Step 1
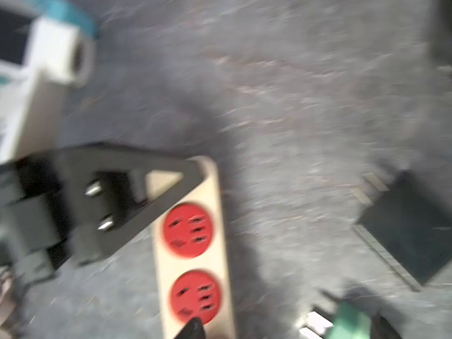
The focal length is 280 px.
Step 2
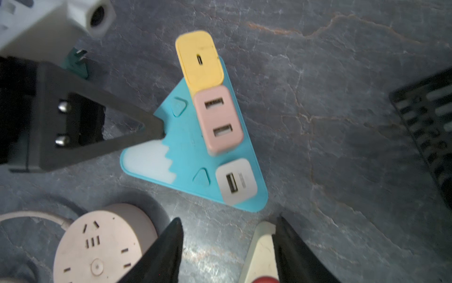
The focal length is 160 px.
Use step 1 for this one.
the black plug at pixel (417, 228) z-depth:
13.8 cm
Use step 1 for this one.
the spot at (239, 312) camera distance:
22.5 cm
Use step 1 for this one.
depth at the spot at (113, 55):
29.7 cm
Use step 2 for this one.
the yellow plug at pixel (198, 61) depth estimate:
11.2 cm
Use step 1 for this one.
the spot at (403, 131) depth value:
16.7 cm
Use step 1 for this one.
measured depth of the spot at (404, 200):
14.2 cm
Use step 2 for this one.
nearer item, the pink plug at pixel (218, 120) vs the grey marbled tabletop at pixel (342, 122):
The pink plug
